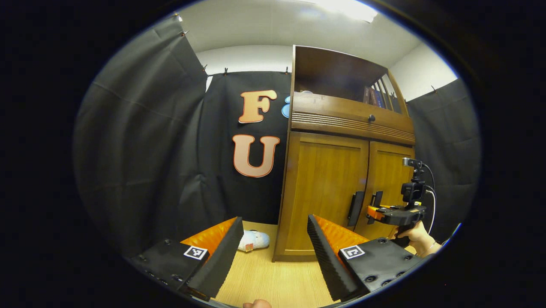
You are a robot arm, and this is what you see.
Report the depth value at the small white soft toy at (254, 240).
About 0.50 m
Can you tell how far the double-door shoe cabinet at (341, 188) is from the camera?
About 0.40 m
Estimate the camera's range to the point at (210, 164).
About 0.91 m
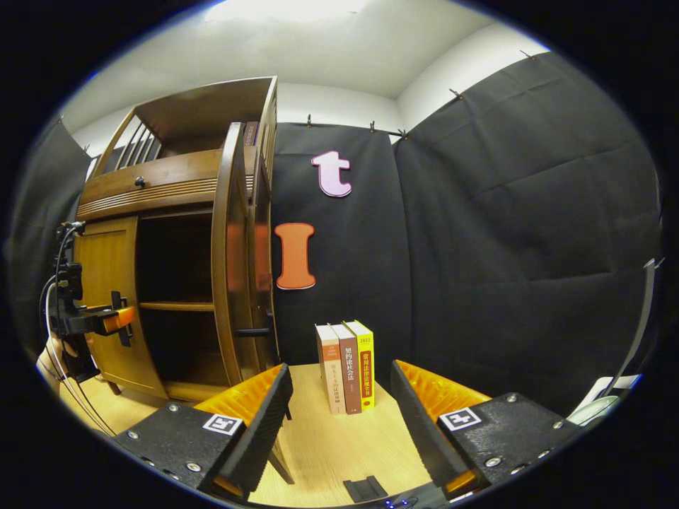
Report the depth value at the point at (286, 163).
About 1.06 m
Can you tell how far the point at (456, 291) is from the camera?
About 0.87 m
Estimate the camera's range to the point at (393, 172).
About 1.21 m
